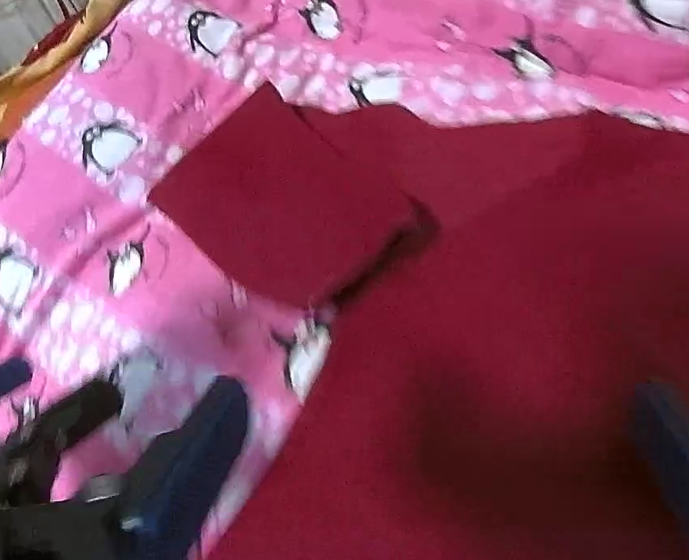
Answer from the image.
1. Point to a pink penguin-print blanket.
column 121, row 239
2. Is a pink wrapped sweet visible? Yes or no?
No
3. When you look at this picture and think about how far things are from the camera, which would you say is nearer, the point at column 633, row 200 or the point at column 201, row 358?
The nearer one is the point at column 633, row 200.
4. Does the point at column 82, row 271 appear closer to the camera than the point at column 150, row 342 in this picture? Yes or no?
No
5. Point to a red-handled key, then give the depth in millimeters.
No red-handled key in view, so I can't say.
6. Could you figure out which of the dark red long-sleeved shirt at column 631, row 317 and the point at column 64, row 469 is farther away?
The point at column 64, row 469 is further.
